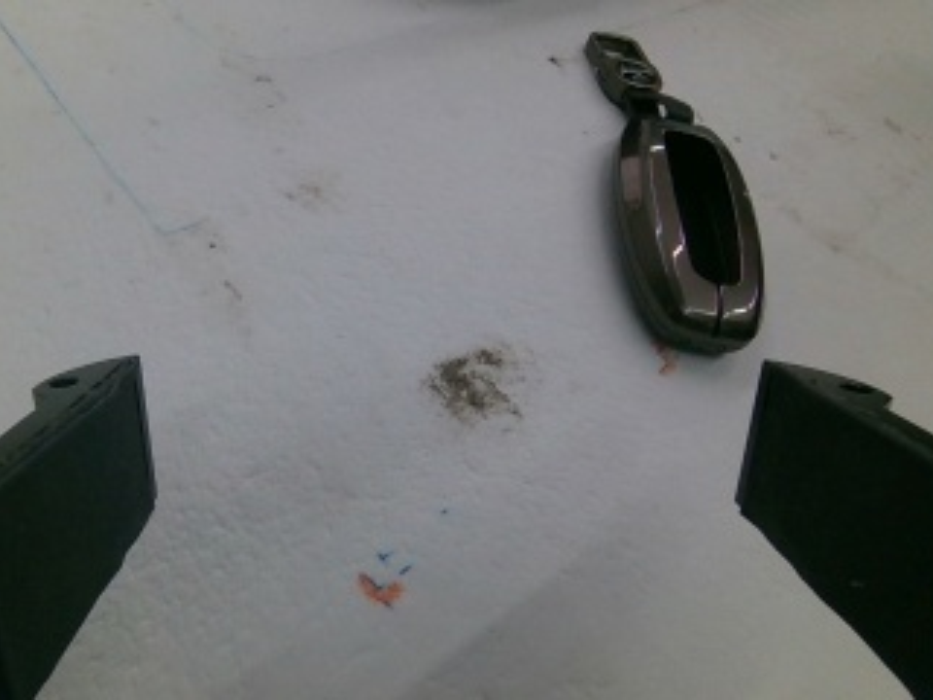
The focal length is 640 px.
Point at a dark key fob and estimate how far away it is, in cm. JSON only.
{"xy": [692, 263], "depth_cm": 17.1}
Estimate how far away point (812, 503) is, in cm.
8.3
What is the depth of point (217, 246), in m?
0.167
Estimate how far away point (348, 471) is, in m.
0.138
